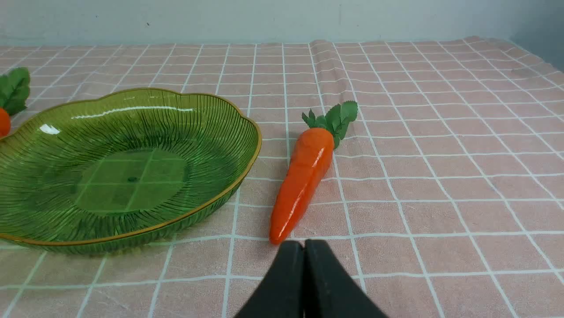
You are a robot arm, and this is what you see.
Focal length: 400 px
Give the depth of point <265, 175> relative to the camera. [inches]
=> 15.4 in
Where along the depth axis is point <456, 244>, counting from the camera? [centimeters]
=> 31.7 cm
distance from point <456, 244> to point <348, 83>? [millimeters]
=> 316 mm
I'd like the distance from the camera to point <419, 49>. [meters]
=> 0.685 m
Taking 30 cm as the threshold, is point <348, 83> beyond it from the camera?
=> yes
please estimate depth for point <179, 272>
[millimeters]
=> 291 mm
